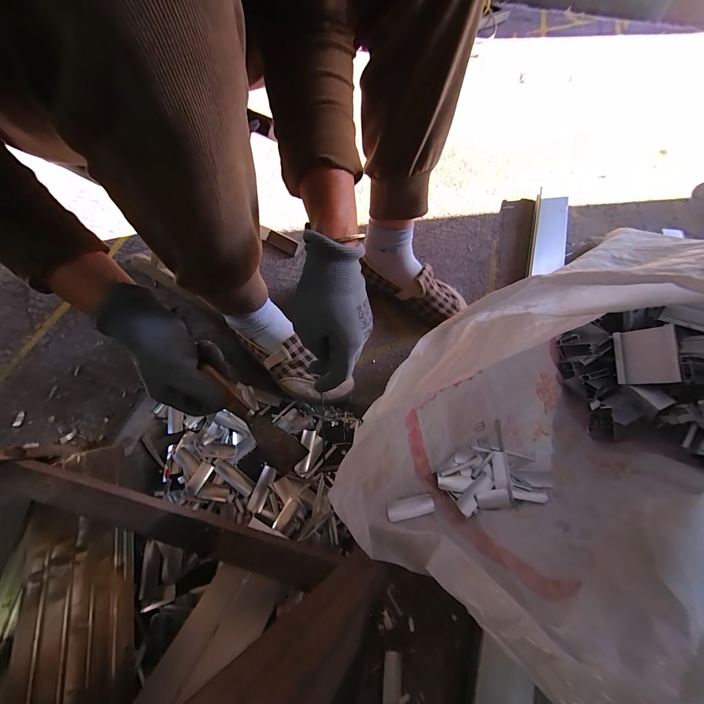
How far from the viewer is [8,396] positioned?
19.82 inches

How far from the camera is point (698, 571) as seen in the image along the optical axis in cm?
14.2

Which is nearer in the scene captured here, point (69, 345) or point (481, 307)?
point (481, 307)

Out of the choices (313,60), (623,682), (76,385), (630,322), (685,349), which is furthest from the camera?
(76,385)

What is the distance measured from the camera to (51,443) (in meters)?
0.47

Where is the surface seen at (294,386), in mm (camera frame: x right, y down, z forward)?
(-91, 54, 464)

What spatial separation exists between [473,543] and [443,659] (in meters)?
0.15

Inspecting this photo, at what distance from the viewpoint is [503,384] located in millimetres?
428

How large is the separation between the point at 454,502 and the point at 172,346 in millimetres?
383

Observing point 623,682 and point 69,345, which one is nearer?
point 623,682

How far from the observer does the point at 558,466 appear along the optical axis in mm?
446

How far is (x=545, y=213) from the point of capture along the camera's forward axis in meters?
0.69

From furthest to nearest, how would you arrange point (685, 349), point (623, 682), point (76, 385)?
1. point (76, 385)
2. point (685, 349)
3. point (623, 682)

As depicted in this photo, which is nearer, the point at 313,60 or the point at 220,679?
the point at 220,679

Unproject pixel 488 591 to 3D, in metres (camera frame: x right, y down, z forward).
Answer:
(0.123, 0.216, 0.267)

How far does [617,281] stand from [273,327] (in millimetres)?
423

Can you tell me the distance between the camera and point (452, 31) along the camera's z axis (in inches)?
11.42

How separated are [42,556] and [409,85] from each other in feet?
2.18

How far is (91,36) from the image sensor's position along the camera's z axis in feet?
0.41

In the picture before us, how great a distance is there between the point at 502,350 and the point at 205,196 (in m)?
0.29

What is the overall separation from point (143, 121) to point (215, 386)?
0.23m

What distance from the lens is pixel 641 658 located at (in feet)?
0.61

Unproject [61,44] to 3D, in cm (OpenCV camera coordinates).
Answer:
(-12.4, -13.1, 12.6)
